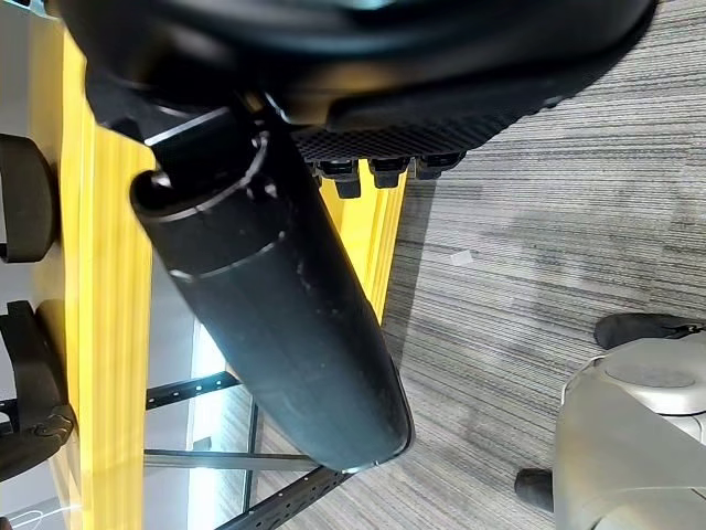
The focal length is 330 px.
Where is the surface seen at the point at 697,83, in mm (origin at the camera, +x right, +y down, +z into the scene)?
(513, -284, 484)

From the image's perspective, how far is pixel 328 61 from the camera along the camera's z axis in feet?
0.150

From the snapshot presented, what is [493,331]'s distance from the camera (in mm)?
677

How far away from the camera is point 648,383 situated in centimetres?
27.1

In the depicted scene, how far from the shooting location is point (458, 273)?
733 millimetres

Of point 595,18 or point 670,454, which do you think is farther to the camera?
point 670,454

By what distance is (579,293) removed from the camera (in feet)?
1.907

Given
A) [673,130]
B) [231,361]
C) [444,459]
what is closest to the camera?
[231,361]

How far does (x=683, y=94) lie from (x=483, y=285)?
421mm

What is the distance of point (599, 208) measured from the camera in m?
0.566

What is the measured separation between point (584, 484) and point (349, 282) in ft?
0.794

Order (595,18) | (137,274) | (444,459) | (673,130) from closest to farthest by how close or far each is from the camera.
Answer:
(595,18)
(137,274)
(673,130)
(444,459)

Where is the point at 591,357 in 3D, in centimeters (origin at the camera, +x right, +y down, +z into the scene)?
(40.6, 13.9, 56.6)

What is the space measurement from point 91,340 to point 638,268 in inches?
28.74

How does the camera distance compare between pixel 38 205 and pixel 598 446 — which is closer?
pixel 598 446

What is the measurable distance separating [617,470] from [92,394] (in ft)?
1.359

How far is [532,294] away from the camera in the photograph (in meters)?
0.631

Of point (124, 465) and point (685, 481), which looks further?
point (124, 465)

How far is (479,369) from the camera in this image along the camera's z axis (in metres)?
0.694

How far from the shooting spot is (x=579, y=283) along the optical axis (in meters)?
0.582

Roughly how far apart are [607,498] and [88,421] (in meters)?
0.409

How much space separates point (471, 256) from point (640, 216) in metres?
0.278

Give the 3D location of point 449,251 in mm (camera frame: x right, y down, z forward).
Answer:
(218, -54, 747)
